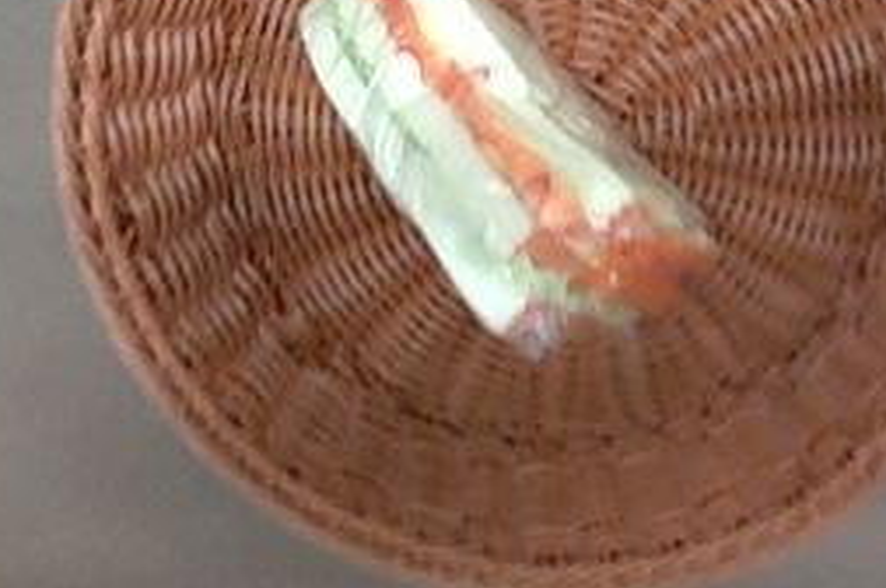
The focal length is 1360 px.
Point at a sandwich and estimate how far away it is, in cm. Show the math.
Pixel: (492, 138)
Edge pixels: (403, 212), (555, 67)
Apparent span = √((555 - 403)² + (212 - 67)²) = 210 px
Actual span ≈ 5.6 cm
Depth = focal length × actual span / apparent span = 1360 × 5.6 / 210 = 36.3 cm
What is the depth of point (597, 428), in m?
0.464
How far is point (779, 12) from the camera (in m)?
0.424
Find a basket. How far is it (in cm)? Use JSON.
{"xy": [201, 355], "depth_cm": 42.3}
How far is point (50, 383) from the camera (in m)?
0.471
